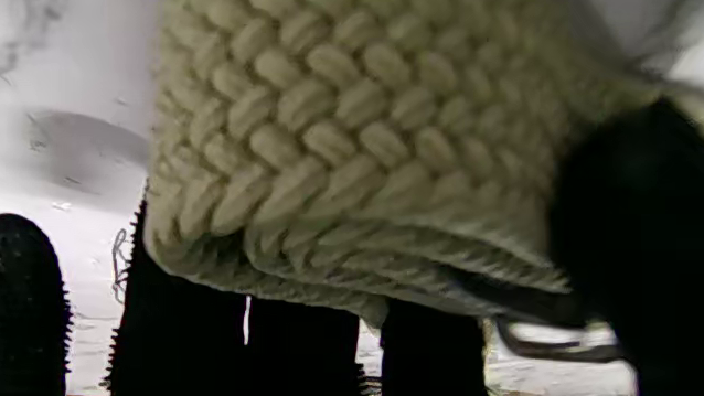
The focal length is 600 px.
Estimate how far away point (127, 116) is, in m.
0.10
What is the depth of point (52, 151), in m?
0.11
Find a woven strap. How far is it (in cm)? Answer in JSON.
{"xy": [383, 83], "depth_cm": 6.4}
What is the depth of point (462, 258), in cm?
8.0
